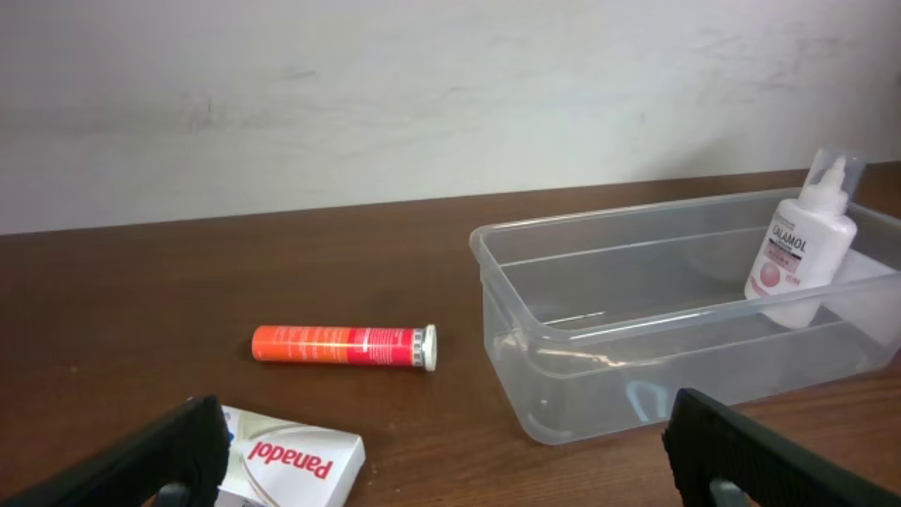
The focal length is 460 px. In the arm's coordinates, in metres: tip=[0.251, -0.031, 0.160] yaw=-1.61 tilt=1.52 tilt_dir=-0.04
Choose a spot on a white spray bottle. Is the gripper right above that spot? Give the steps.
White spray bottle: at (811, 231)
Going straight down, the gripper lands: below the image
Error right in the image ≈ 0.281 m
Error up in the image ≈ 0.255 m
Image right, in the arm's axes = (cos(yaw), sin(yaw)) = (cos(-1.61), sin(-1.61)) = (-0.039, -0.999)
Image up, in the arm's axes = (-sin(yaw), cos(yaw)) = (0.999, -0.039)
Move = error right × image right + error up × image up = 0.281 × (-0.039, -0.999) + 0.255 × (0.999, -0.039) = (0.244, -0.291) m
Target = tip + move = (0.251, -0.031) + (0.244, -0.291) = (0.495, -0.322) m
Length of the move = √(0.244² + (-0.291)²) = 0.380 m
Lined up (within 0.02 m)? 0.380 ≥ 0.02, so no
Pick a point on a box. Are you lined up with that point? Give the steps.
Box: at (296, 462)
Going straight down, the gripper lands: below the image
Error right in the image ≈ -0.086 m
Error up in the image ≈ 0.095 m
Image right, in the arm's axes = (cos(yaw), sin(yaw)) = (cos(-1.61), sin(-1.61)) = (-0.039, -0.999)
Image up, in the arm's axes = (-sin(yaw), cos(yaw)) = (0.999, -0.039)
Move = error right × image right + error up × image up = -0.086 × (-0.039, -0.999) + 0.095 × (0.999, -0.039) = (0.098, 0.082) m
Target = tip + move = (0.251, -0.031) + (0.098, 0.082) = (0.349, 0.051) m
Length of the move = √(0.098² + 0.082²) = 0.128 m
Lined up (within 0.02 m)? 0.128 ≥ 0.02, so no
